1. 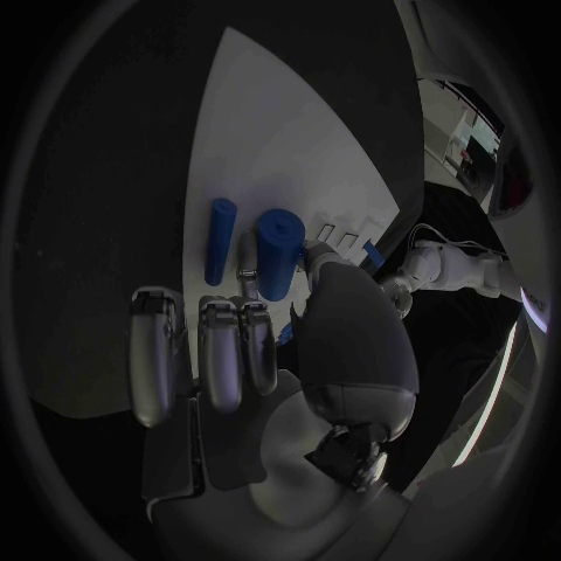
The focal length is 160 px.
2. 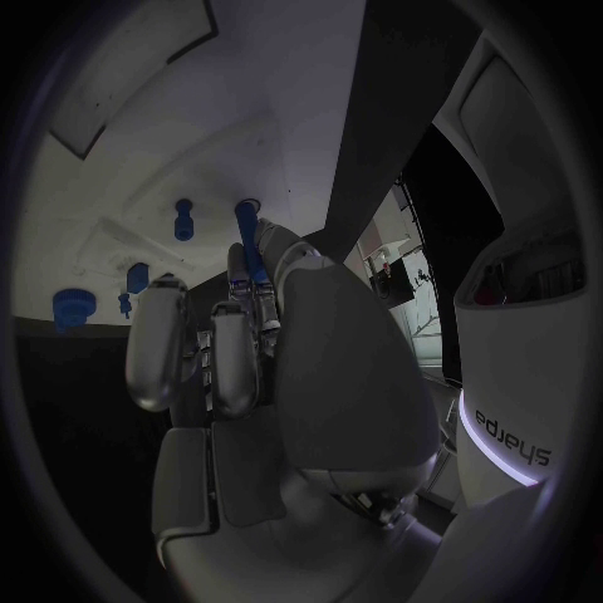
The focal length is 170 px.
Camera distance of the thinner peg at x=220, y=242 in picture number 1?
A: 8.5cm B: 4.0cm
A
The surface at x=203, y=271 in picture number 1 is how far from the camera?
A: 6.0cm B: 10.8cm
B
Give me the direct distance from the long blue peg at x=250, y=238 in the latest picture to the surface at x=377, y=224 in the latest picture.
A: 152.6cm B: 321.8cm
A
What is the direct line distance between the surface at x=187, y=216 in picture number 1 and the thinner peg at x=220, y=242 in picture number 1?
2.2cm
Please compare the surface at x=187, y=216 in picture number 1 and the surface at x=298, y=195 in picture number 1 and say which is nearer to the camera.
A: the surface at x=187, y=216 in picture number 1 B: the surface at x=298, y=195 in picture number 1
A
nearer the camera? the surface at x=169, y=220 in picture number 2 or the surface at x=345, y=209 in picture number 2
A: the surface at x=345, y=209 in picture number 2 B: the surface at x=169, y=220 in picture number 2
B
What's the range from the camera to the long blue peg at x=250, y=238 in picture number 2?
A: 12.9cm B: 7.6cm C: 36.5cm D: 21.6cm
A
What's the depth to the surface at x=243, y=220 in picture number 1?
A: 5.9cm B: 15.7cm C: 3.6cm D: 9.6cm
D
